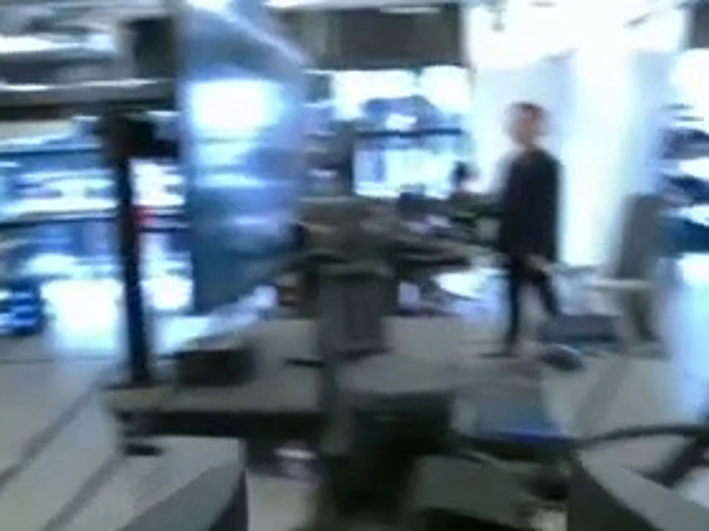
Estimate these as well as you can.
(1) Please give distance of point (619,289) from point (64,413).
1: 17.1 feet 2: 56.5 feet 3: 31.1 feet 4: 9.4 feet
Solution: 4
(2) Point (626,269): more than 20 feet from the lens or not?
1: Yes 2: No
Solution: 2
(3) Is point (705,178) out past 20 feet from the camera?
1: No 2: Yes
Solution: 1
